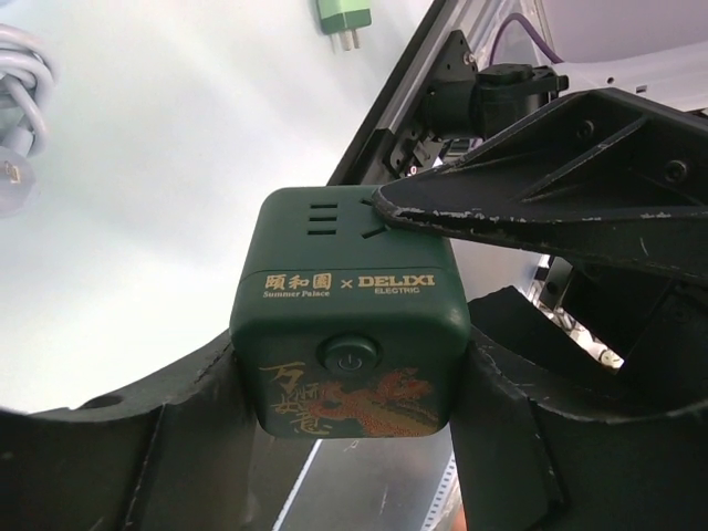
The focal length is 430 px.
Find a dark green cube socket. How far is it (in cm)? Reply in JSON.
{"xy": [349, 321], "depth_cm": 9.6}
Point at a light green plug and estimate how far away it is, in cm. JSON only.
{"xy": [344, 17], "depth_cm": 36.6}
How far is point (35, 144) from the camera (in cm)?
24.2
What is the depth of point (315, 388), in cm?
11.0
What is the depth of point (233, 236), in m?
0.359
